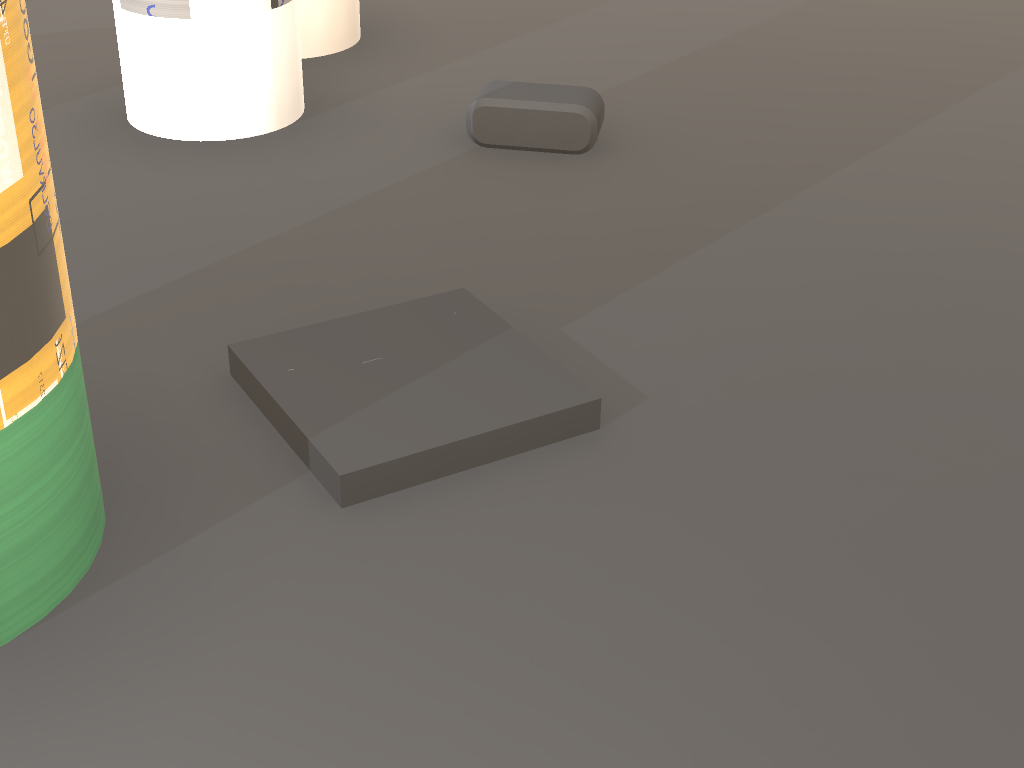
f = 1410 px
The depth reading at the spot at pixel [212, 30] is 17 inches.
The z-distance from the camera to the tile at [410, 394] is 12 inches.
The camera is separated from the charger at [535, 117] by 18 inches.
